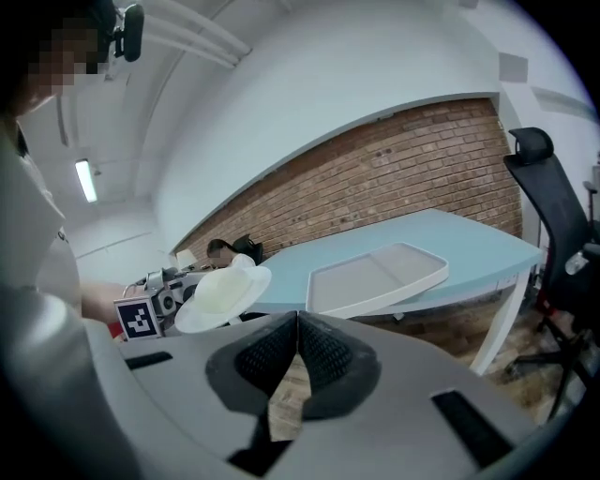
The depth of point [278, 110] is 831 millimeters.
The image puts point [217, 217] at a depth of 1653 millimeters.
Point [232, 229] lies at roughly 1581 millimeters from the camera.
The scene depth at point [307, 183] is 1058 millimeters.
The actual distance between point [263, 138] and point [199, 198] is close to 1151 millimeters.
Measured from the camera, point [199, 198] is 1508 millimeters away.
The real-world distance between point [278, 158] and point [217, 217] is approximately 1170 millimeters.
